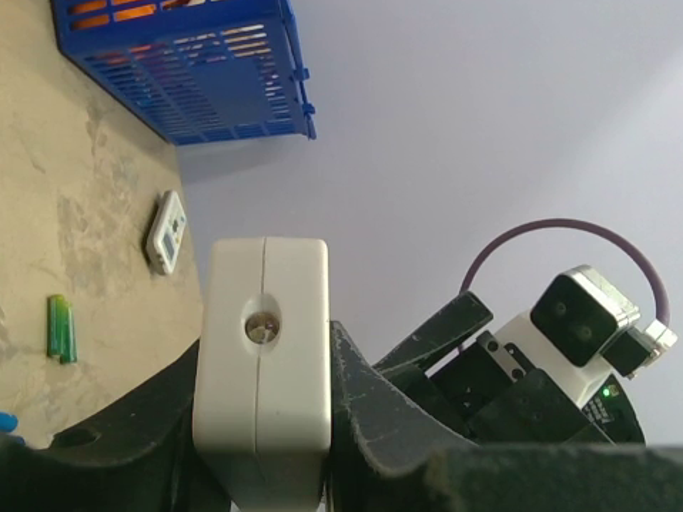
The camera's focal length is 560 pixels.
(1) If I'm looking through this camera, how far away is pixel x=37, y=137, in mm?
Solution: 404 millimeters
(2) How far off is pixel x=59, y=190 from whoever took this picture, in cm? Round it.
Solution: 42 centimeters
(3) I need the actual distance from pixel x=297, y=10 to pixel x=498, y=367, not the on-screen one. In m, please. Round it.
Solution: 0.73 meters
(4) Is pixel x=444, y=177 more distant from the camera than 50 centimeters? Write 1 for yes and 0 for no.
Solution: 1
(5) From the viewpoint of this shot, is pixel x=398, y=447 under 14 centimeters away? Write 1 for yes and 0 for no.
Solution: 1
